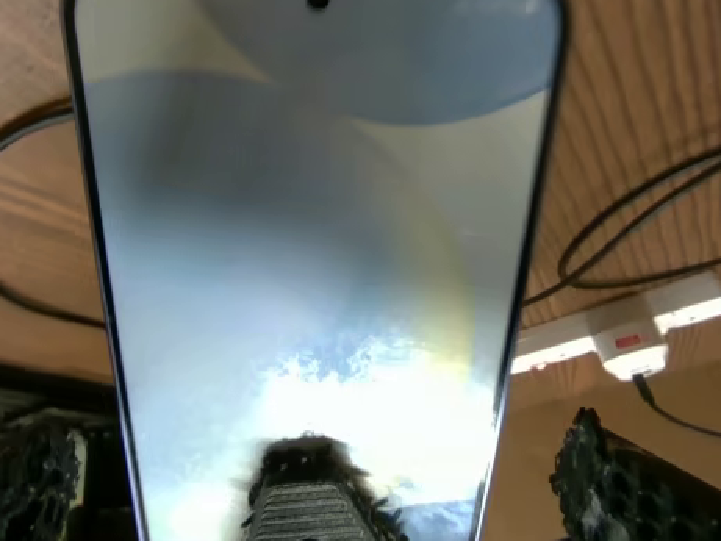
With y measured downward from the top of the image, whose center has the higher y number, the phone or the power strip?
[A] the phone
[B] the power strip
[B] the power strip
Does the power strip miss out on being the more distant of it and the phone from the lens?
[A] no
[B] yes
[A] no
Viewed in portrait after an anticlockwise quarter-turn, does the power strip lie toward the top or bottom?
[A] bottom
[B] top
[B] top
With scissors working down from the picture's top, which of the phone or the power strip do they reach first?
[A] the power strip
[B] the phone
[B] the phone
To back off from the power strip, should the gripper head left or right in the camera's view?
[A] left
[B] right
[A] left
